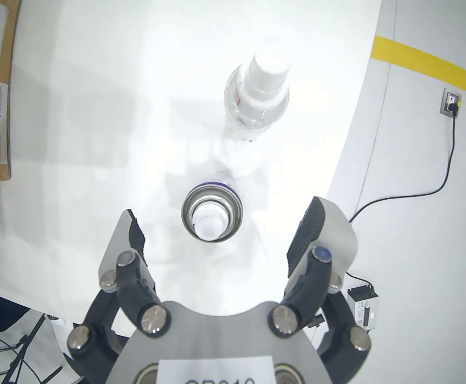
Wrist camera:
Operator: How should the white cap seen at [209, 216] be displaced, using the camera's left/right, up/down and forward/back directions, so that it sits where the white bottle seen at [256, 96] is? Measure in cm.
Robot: right: 2.5 centimeters, up: 6.1 centimeters, back: 2.8 centimeters
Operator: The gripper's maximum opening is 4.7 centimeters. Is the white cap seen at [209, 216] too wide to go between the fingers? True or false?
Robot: false
